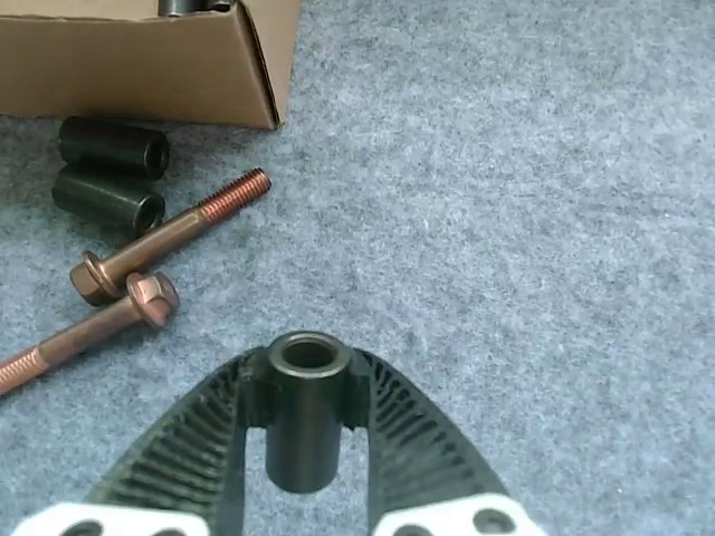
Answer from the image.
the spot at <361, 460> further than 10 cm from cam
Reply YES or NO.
YES
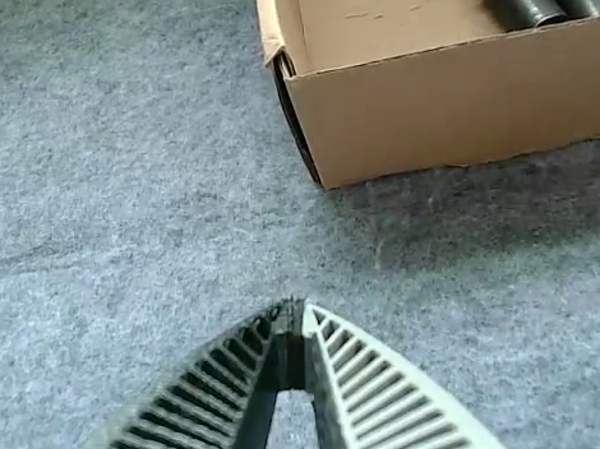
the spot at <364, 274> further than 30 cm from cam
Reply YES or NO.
NO
